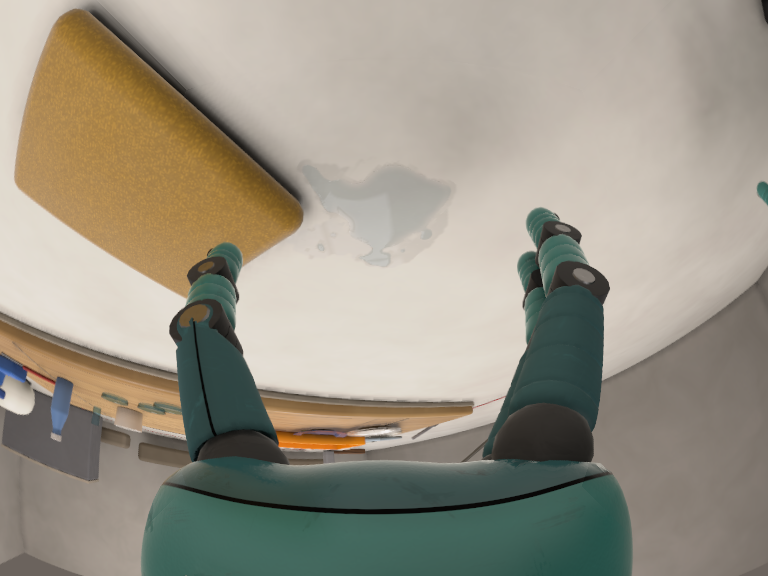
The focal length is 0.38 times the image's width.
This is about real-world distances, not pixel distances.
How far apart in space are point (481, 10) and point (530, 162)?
12.4cm

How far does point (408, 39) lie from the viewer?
0.12 m

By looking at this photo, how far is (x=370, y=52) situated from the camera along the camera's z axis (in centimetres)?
12.6

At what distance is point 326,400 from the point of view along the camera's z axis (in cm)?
69.0

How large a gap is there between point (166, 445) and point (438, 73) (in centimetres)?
344.5

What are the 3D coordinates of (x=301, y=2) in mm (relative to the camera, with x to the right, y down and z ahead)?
(-42, -147, 95)

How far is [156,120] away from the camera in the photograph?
0.353ft

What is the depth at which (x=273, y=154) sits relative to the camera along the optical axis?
0.17 meters

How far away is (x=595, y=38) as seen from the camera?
10.5cm

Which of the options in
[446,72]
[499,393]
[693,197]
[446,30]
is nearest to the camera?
[446,30]

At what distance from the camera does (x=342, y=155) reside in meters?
0.18

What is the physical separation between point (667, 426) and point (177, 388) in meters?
2.33

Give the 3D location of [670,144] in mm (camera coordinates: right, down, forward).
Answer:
(284, -142, 164)

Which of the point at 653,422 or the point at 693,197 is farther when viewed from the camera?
the point at 653,422

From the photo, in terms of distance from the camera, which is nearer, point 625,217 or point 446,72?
point 446,72

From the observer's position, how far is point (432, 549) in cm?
2.1

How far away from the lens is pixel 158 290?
27.3 cm

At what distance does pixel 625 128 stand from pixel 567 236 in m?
0.19

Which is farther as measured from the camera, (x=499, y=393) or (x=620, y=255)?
(x=499, y=393)

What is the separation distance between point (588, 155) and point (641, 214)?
15.2 centimetres

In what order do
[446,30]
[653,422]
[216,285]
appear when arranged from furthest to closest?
[653,422], [446,30], [216,285]

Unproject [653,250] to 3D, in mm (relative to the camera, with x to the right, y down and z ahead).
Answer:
(416, -58, 314)

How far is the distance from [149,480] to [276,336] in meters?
3.15
